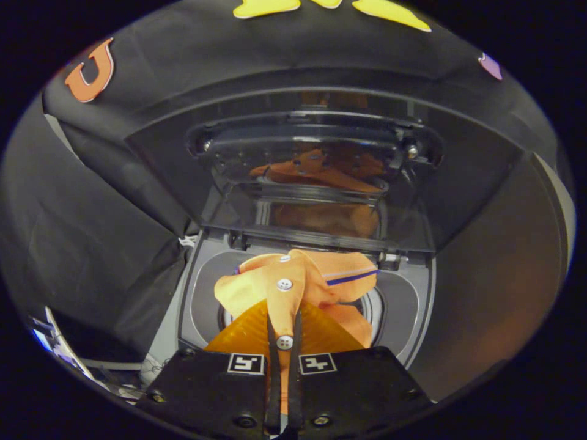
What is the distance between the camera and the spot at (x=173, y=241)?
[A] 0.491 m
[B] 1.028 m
B
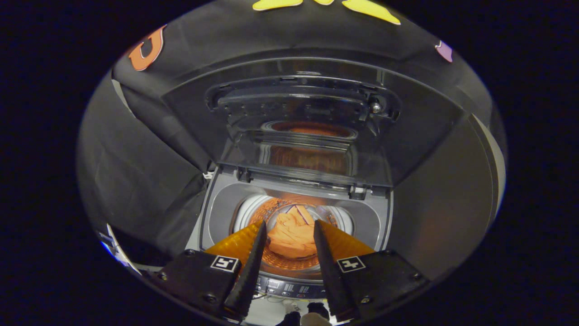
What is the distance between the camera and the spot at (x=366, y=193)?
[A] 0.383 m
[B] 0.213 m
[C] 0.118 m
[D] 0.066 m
B
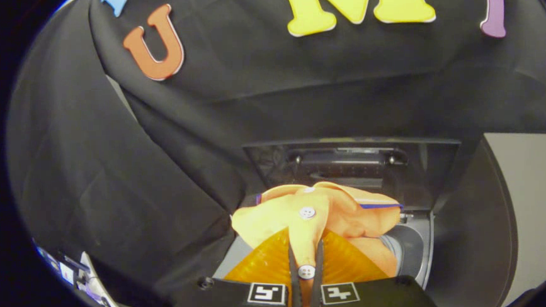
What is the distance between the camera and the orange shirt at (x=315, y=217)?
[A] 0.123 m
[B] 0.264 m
A
